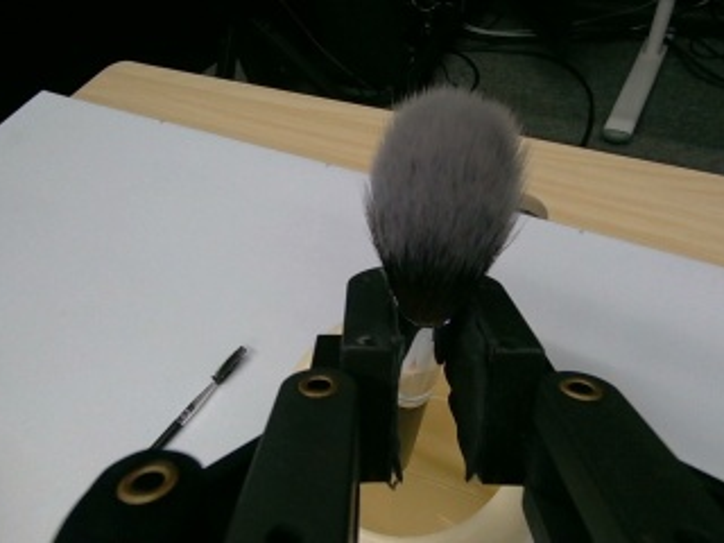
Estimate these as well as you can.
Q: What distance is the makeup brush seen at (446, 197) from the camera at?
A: ~0.075 m.
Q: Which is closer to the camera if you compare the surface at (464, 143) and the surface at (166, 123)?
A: The surface at (464, 143).
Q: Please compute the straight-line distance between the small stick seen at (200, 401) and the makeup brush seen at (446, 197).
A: ~0.263 m.
